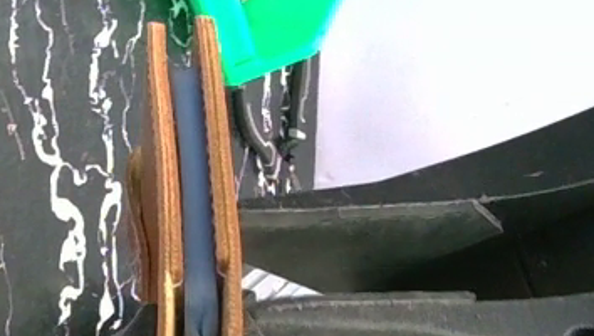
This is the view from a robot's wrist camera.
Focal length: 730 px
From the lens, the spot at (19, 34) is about 36.6 cm away.
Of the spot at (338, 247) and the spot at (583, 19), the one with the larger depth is the spot at (583, 19).
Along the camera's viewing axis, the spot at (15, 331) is 39.1 cm out.
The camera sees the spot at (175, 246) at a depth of 10.5 cm.
